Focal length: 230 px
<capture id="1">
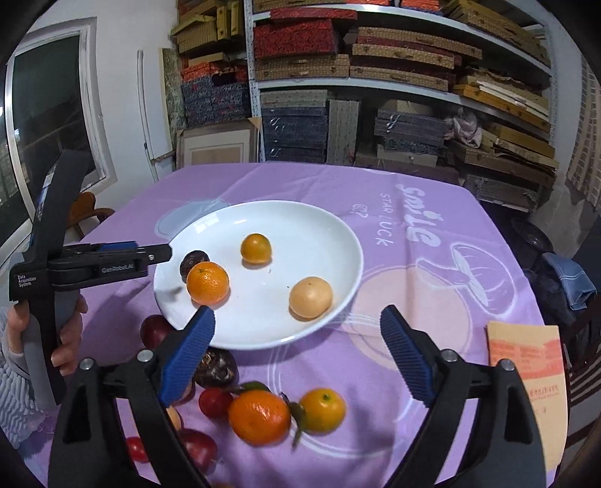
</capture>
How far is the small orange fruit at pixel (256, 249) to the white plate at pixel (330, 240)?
0.100 meters
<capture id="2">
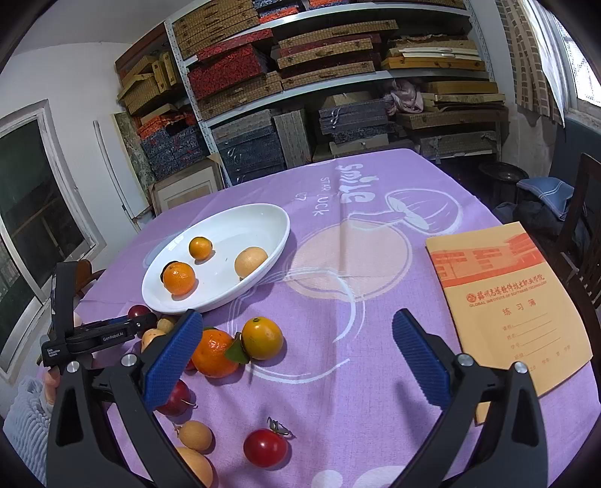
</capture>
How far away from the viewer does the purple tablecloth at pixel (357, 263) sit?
The purple tablecloth at pixel (357, 263) sits about 0.263 meters away.
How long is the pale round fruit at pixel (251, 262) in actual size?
Best guess, 0.044 meters.
